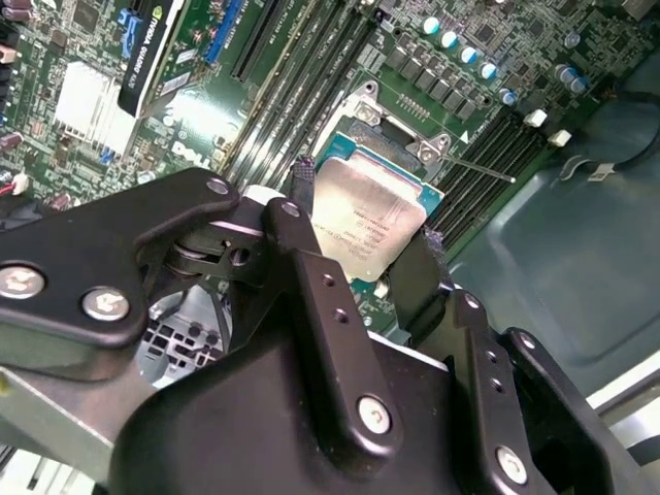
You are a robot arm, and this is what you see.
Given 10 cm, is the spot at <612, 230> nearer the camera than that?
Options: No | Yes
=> No
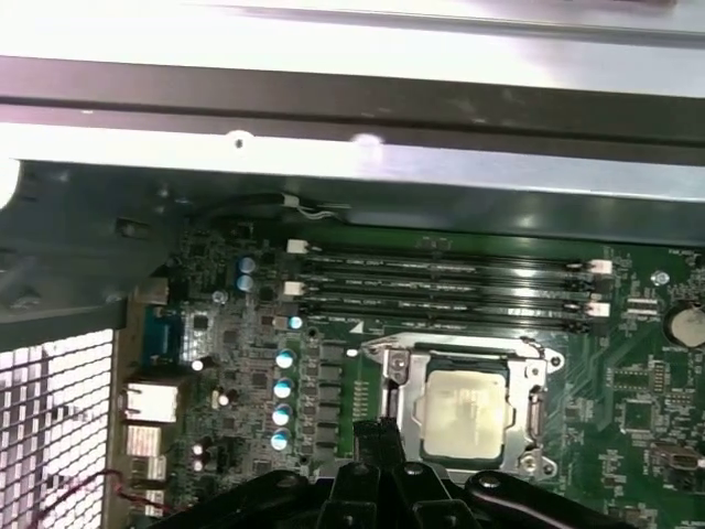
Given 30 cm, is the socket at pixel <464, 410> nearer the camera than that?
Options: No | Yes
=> Yes
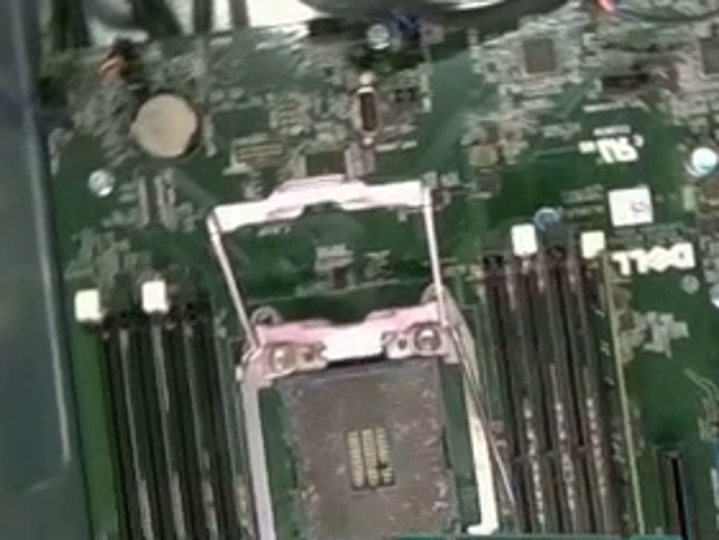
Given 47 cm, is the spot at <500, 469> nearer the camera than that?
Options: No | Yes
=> Yes
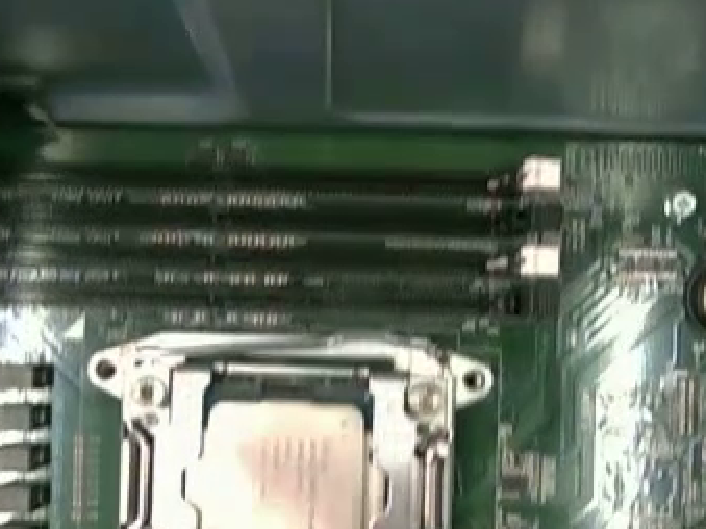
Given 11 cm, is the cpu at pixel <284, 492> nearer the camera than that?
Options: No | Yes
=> No
